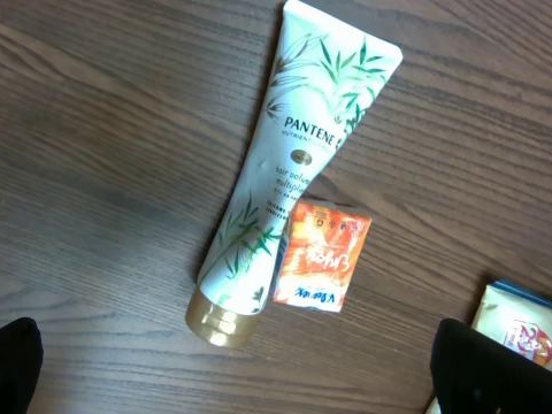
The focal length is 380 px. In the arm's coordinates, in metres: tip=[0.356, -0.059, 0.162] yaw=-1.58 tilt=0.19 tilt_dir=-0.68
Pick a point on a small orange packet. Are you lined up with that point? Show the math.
Small orange packet: at (327, 229)
Going straight down, the gripper lands at: (199, 182)
Offset right in the picture ≈ 0.082 m
Offset up in the picture ≈ -0.026 m
Picture right, in the arm's axes = (cos(yaw), sin(yaw)) = (cos(-1.58), sin(-1.58)) = (-0.009, -1.000)
Picture up, in the arm's axes = (-sin(yaw), cos(yaw)) = (1.000, -0.009)
Move = offset right × picture right + offset up × picture up = 0.082 × (-0.009, -1.000) + (-0.026) × (1.000, -0.009) = (-0.027, -0.082) m
Target = tip + move = (0.356, -0.059) + (-0.027, -0.082) = (0.329, -0.141) m
Length of the move = √((-0.027)² + (-0.082)²) = 0.086 m
Lined up (within 0.02 m)? 0.086 ≥ 0.02, so no
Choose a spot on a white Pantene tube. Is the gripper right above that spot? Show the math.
White Pantene tube: at (335, 64)
Going straight down, the gripper lands at: (199, 182)
Offset right in the picture ≈ 0.077 m
Offset up in the picture ≈ 0.076 m
Picture right, in the arm's axes = (cos(yaw), sin(yaw)) = (cos(-1.58), sin(-1.58)) = (-0.009, -1.000)
Picture up, in the arm's axes = (-sin(yaw), cos(yaw)) = (1.000, -0.009)
Move = offset right × picture right + offset up × picture up = 0.077 × (-0.009, -1.000) + 0.076 × (1.000, -0.009) = (0.075, -0.078) m
Target = tip + move = (0.356, -0.059) + (0.075, -0.078) = (0.431, -0.137) m
Length of the move = √(0.075² + (-0.078)²) = 0.108 m
Lined up (within 0.02 m)? 0.108 ≥ 0.02, so no
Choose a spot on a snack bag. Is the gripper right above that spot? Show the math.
Snack bag: at (546, 331)
Going straight down, the gripper lands at: (199, 182)
Offset right in the picture ≈ 0.285 m
Offset up in the picture ≈ -0.128 m
Picture right, in the arm's axes = (cos(yaw), sin(yaw)) = (cos(-1.58), sin(-1.58)) = (-0.009, -1.000)
Picture up, in the arm's axes = (-sin(yaw), cos(yaw)) = (1.000, -0.009)
Move = offset right × picture right + offset up × picture up = 0.285 × (-0.009, -1.000) + (-0.128) × (1.000, -0.009) = (-0.131, -0.284) m
Target = tip + move = (0.356, -0.059) + (-0.131, -0.284) = (0.225, -0.343) m
Length of the move = √((-0.131)² + (-0.284)²) = 0.313 m
Lined up (within 0.02 m)? 0.313 ≥ 0.02, so no
